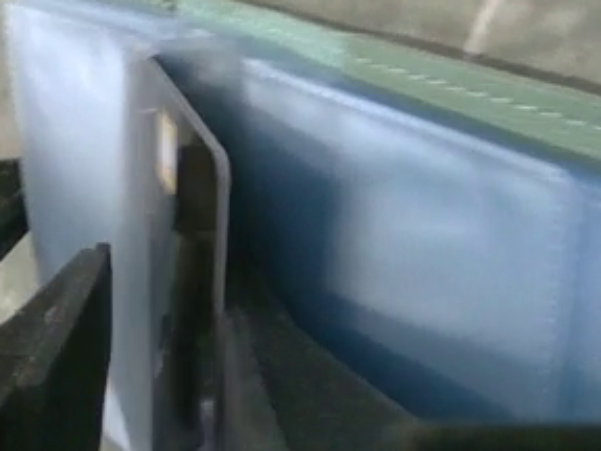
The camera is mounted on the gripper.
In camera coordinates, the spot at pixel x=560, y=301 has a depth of 0.10 meters.
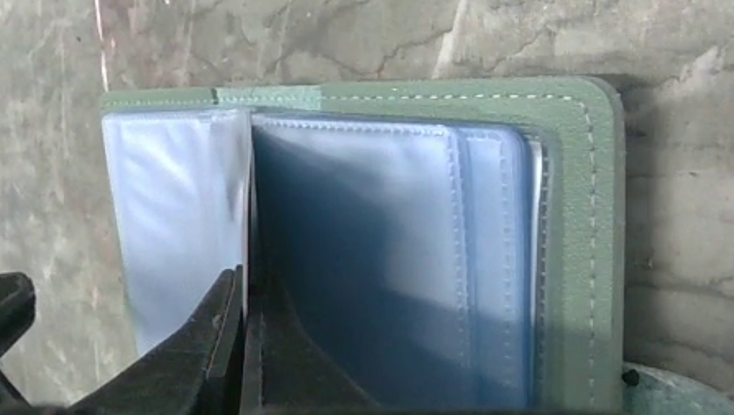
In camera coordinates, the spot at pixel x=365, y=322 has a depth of 0.14 meters.
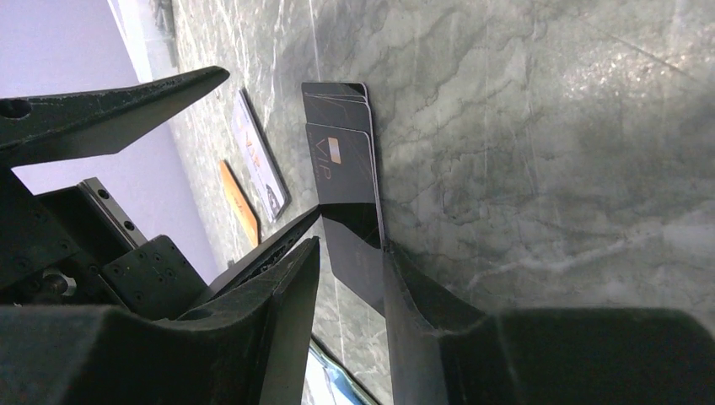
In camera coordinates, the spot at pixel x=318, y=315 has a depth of 0.27 meters.
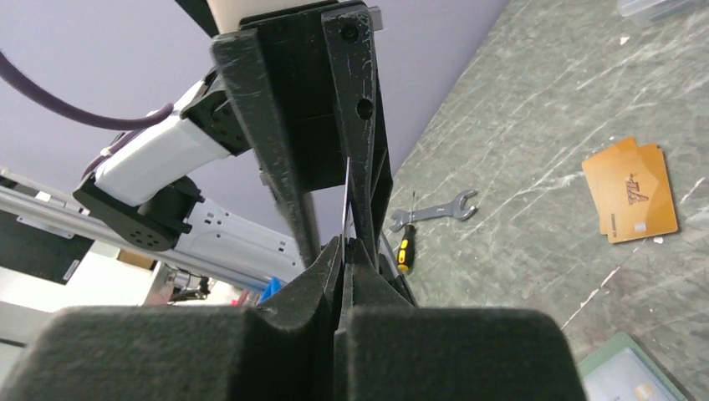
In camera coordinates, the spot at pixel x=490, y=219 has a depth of 0.49 meters.
